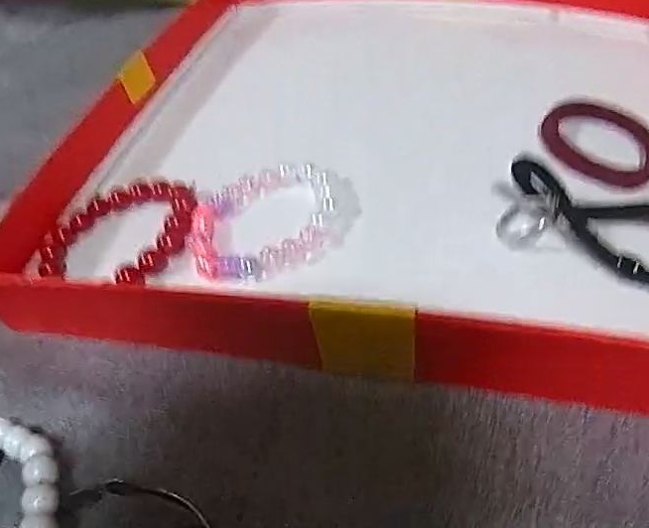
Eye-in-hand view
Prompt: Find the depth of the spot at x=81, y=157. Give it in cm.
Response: about 24.3 centimeters

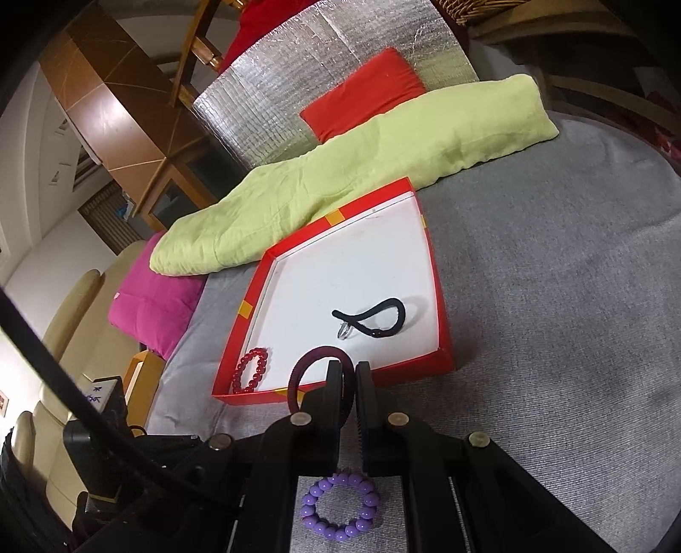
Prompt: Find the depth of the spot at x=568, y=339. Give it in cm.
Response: about 12.2 centimeters

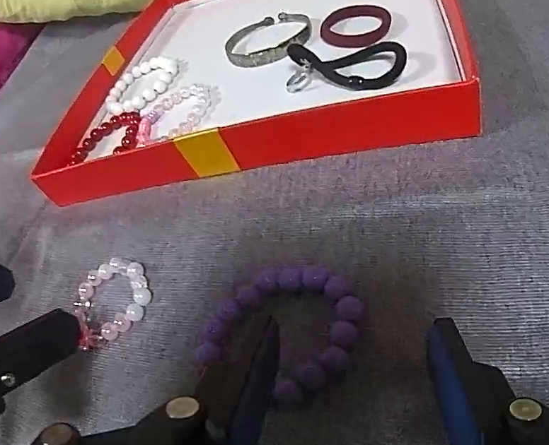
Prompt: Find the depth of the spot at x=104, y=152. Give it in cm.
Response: about 28.5 centimeters

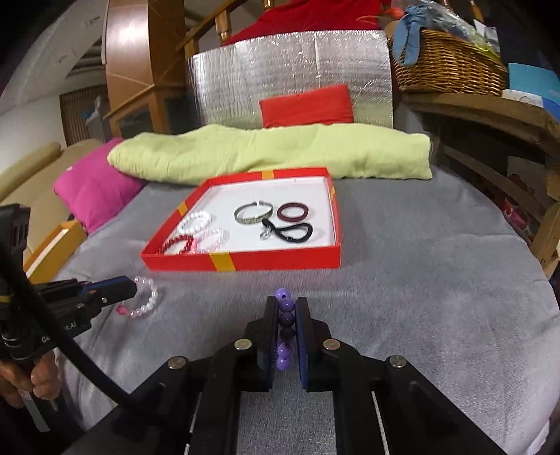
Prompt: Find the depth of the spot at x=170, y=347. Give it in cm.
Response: about 16.9 centimeters

